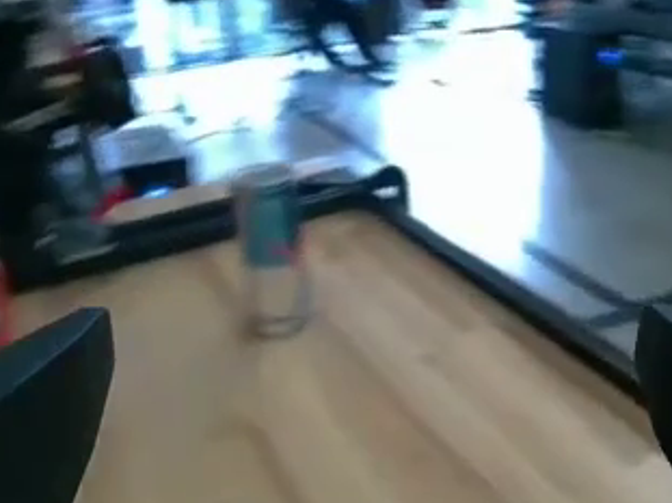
<question>How long is the slim can at x=264, y=184 in actual size? Use a full sentence.</question>
<answer>Measured end to end, the slim can at x=264, y=184 is approximately 146 mm.</answer>
<question>What's the minimum gripper opening that fits around the slim can at x=264, y=184? Use a full sentence.</question>
<answer>The breadth of the slim can at x=264, y=184 is about 47 mm.</answer>
<question>Estimate the camera's range to the slim can at x=264, y=184. Use a full sentence.</question>
<answer>The depth of the slim can at x=264, y=184 is 549 mm.</answer>
